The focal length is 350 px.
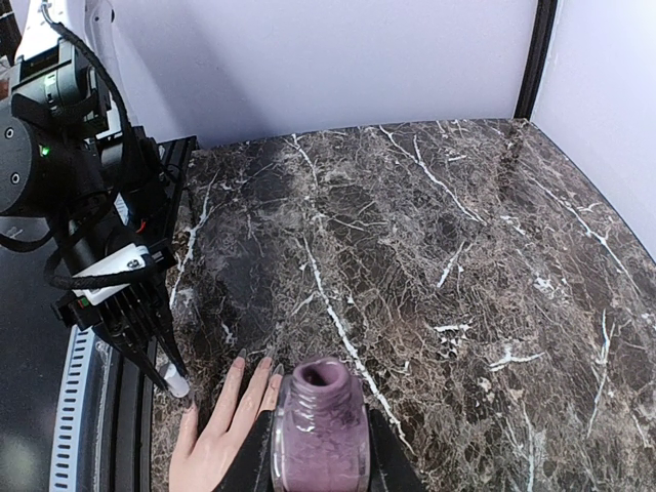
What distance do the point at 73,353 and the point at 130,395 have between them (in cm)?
10.5

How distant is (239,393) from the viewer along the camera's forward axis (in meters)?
0.305

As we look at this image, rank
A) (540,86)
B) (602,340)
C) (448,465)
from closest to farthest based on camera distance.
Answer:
(448,465) < (602,340) < (540,86)

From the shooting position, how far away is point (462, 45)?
1.898ft

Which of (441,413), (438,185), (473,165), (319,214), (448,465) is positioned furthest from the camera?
(473,165)

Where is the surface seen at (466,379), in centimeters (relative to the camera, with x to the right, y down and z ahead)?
(14.6, 13.0, 30.7)

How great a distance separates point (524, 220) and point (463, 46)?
1.266 ft

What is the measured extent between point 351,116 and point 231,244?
38.8cm

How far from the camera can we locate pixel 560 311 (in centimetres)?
34.5

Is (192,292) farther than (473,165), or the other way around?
(473,165)

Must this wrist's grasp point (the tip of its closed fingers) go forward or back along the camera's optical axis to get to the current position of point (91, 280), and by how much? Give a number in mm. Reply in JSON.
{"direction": "forward", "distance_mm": 68}

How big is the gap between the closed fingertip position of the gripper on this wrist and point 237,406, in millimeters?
224

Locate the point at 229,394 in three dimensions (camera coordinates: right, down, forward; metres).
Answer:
(-0.079, 0.130, 0.286)

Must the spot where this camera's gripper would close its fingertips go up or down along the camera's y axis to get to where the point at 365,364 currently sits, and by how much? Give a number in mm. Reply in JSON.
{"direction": "down", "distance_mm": 62}

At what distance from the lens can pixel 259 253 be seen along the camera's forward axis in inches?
16.96

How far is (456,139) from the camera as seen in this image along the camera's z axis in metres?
0.590

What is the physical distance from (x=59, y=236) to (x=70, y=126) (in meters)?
0.080

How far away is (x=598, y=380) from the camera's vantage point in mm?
280

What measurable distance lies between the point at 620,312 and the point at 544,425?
202 millimetres

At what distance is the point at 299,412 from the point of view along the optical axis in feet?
0.215

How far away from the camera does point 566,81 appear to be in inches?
21.06

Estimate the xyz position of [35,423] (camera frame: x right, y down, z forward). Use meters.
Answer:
(-0.322, 0.201, 0.274)

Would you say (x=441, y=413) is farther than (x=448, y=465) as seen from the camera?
Yes

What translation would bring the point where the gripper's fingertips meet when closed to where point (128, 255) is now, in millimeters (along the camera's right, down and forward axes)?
(-116, -47, 99)

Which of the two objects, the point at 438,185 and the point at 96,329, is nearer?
the point at 96,329

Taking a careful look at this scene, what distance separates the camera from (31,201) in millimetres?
151

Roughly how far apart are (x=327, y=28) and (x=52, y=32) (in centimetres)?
46.1
